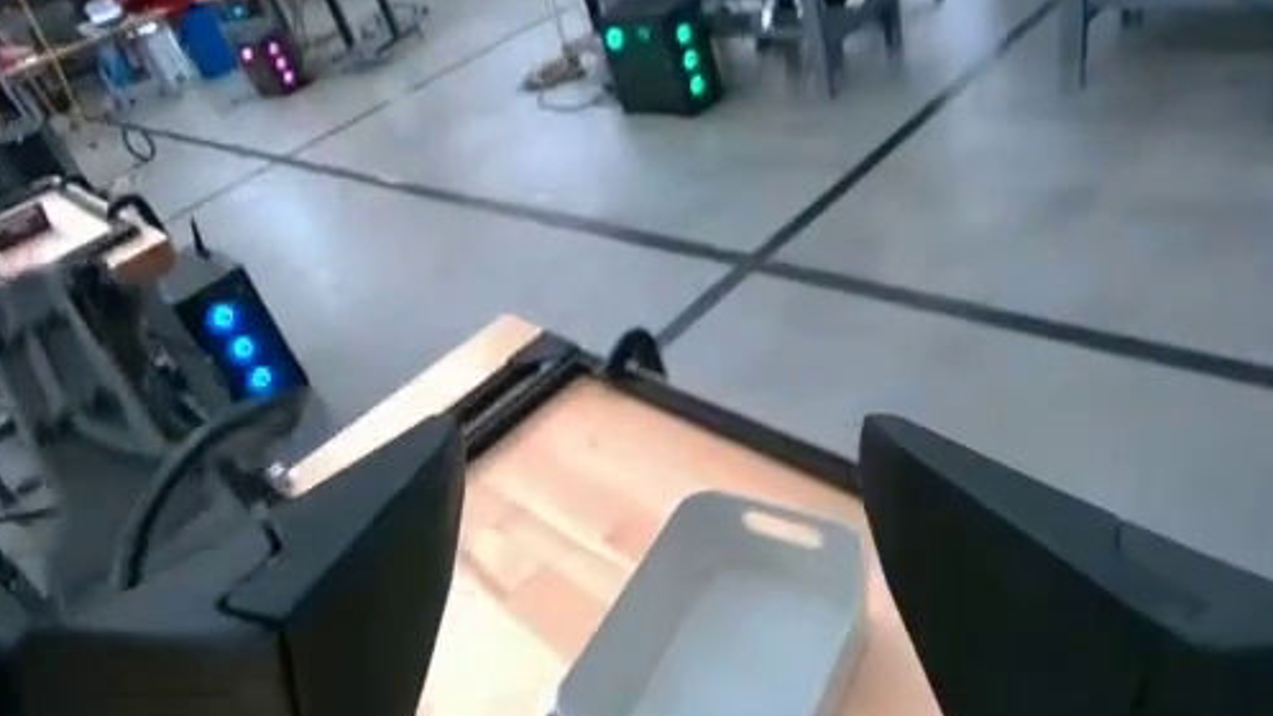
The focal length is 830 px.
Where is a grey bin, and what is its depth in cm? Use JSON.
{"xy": [714, 607], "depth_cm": 60.8}
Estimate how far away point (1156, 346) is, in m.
1.849
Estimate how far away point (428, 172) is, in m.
4.140
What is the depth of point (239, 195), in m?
4.723
